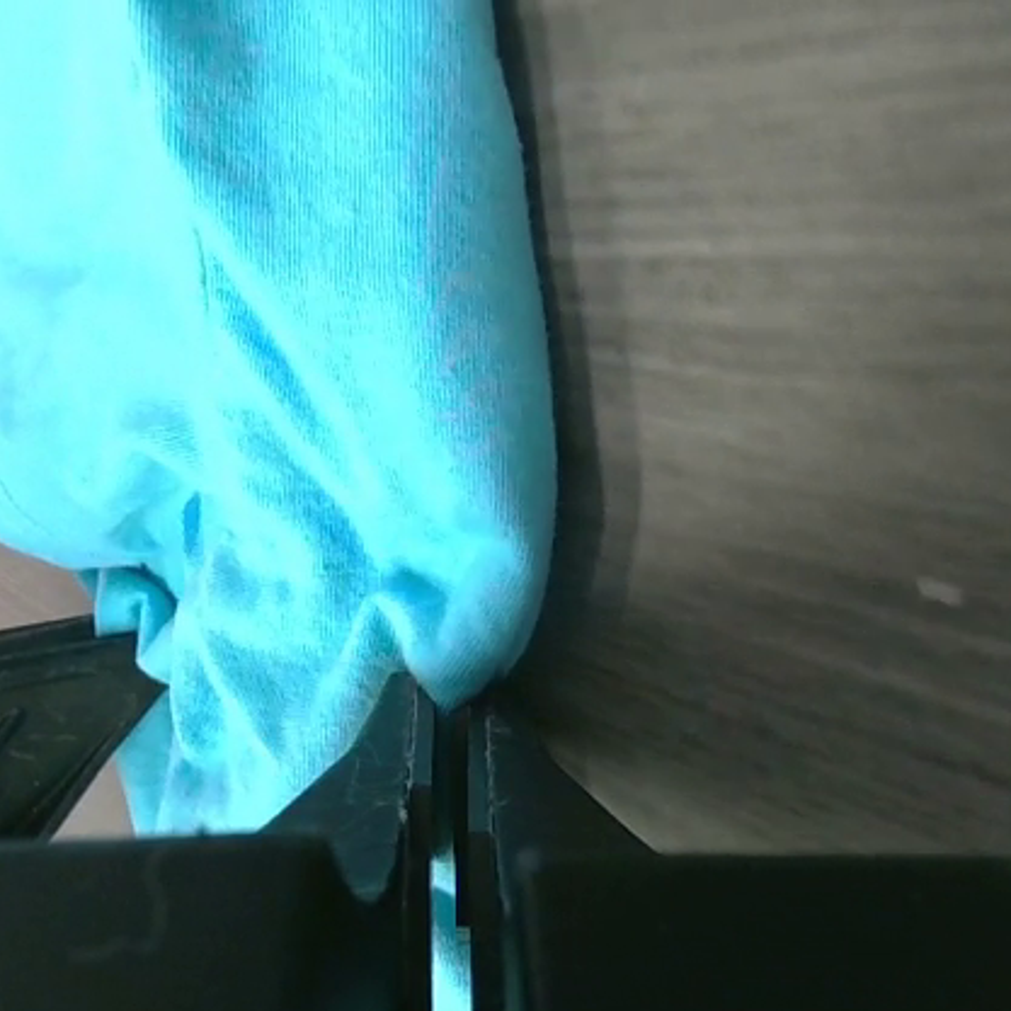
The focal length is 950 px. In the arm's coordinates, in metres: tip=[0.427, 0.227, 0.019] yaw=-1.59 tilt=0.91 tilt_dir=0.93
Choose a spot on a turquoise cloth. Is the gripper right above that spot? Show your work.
Turquoise cloth: pixel (236, 333)
Where the gripper would land: (482, 685)
Offset right in the image ≈ -0.034 m
Offset up in the image ≈ 0.053 m
Image right, in the arm's axes = (cos(yaw), sin(yaw)) = (cos(-1.59), sin(-1.59)) = (-0.019, -1.000)
Image up, in the arm's axes = (-sin(yaw), cos(yaw)) = (1.000, -0.019)
Move = offset right · image right + offset up · image up = -0.034 · (-0.019, -1.000) + 0.053 · (1.000, -0.019) = (0.054, 0.033) m
Target = tip + move = (0.427, 0.227) + (0.054, 0.033) = (0.481, 0.260) m
Distance to move = √(0.054² + 0.033²) = 0.063 m
Lined up (within 0.02 m)? 0.063 ≥ 0.02, so no
